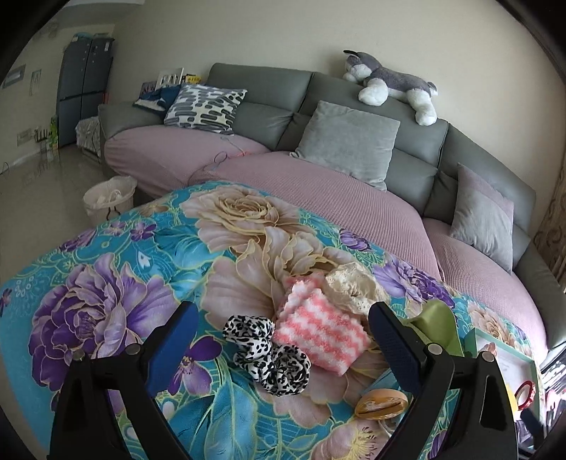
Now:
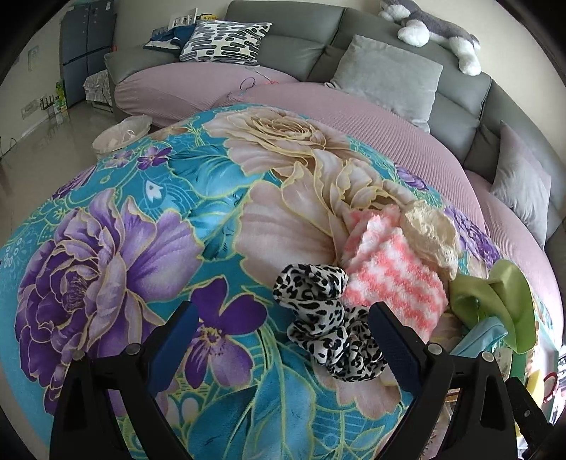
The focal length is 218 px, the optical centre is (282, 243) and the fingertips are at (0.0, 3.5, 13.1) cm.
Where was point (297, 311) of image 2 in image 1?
[237, 344]
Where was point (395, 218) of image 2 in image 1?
[319, 281]
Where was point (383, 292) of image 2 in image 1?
[306, 335]
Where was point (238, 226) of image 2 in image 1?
[204, 290]
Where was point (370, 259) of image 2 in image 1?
[294, 312]
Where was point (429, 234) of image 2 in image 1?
[351, 290]
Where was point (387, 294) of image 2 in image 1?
[310, 337]
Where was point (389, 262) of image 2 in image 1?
[309, 313]
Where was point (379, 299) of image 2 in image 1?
[303, 340]
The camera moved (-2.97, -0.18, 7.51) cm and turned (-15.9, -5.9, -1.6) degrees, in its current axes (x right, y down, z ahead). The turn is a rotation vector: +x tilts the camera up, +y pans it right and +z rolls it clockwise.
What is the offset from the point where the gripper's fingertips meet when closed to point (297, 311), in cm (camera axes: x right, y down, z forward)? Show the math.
In image 1: (237, 344)
Lens distortion: too large to triangulate
Depth: about 11.3 cm
Right of the camera: about 0.8 cm
Down from the camera: about 3.7 cm
From the fingertips = (right, down, depth) - fingertips = (0.8, 3.7, 11.3) - (0.0, 3.5, 13.1) = (0.8, 0.2, -1.8) cm
Would the fingertips close on that exact spot? yes
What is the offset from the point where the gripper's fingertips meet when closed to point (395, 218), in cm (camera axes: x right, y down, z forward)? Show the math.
In image 1: (319, 281)
Lens distortion: too large to triangulate
Depth: about 16.1 cm
Right of the camera: about 9.4 cm
Down from the camera: about -2.1 cm
From the fingertips = (right, down, depth) - fingertips = (9.4, -2.1, 16.1) - (0.0, 3.5, 13.1) = (9.4, -5.6, 3.0) cm
Would the fingertips close on that exact spot? no
